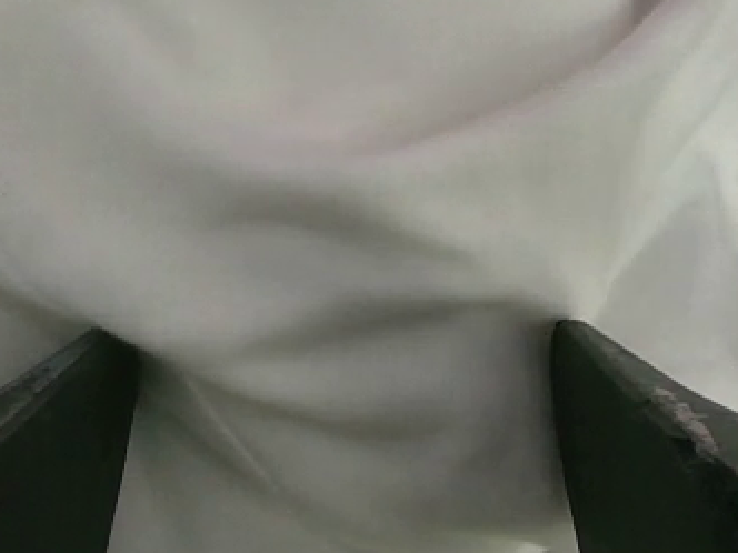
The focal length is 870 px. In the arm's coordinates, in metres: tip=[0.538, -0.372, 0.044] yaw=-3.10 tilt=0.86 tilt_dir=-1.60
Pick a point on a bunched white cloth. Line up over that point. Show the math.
Bunched white cloth: pixel (298, 96)
Where the gripper would land: (340, 338)
Gap right in the picture ≈ -0.007 m
Gap up in the picture ≈ 0.039 m
Picture right, in the arm's axes = (cos(yaw), sin(yaw)) = (cos(-3.10), sin(-3.10)) = (-0.999, -0.042)
Picture up, in the arm's axes = (-sin(yaw), cos(yaw)) = (0.042, -0.999)
Move = gap right × picture right + gap up × picture up = -0.007 × (-0.999, -0.042) + 0.039 × (0.042, -0.999) = (0.009, -0.039) m
Goal = tip + move = (0.538, -0.372) + (0.009, -0.039) = (0.547, -0.411) m
Length of the move = √(0.009² + (-0.039)²) = 0.040 m
Lined up before moving (within 0.02 m)? 0.040 ≥ 0.02, so no
